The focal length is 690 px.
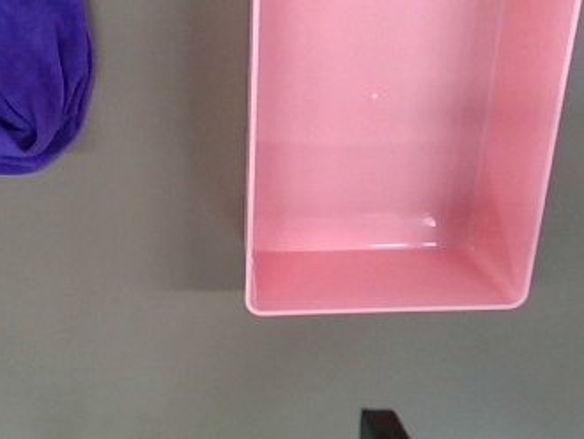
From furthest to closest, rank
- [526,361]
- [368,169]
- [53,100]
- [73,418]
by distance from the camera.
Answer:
[526,361] > [73,418] > [368,169] > [53,100]

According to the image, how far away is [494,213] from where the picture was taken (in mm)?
652

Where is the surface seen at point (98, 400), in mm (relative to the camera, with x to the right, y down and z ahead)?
(-201, 188, 703)

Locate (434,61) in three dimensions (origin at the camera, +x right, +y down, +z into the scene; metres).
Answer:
(0.124, -0.140, 0.614)

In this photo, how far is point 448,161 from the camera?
65.6 centimetres

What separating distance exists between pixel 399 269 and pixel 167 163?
233 millimetres

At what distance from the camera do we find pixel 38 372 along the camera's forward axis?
0.678 metres

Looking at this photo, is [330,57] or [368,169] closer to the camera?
[330,57]

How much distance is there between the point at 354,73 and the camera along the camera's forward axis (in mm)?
605

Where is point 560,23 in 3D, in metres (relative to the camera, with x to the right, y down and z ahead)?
(0.204, -0.150, 0.540)

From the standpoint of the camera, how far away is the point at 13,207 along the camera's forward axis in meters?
0.606

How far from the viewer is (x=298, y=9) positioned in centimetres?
57.5

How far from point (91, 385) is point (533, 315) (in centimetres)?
46.0

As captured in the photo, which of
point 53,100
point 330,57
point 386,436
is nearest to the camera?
point 386,436

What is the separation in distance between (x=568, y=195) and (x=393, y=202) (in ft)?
0.570

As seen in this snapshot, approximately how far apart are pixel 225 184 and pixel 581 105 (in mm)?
336

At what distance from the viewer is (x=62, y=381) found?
686mm

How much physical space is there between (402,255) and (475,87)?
0.169 meters

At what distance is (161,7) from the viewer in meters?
0.558

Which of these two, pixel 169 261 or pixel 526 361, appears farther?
pixel 526 361

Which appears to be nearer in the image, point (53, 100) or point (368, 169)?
point (53, 100)

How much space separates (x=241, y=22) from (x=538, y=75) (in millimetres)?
246

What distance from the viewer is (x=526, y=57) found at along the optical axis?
58.6cm
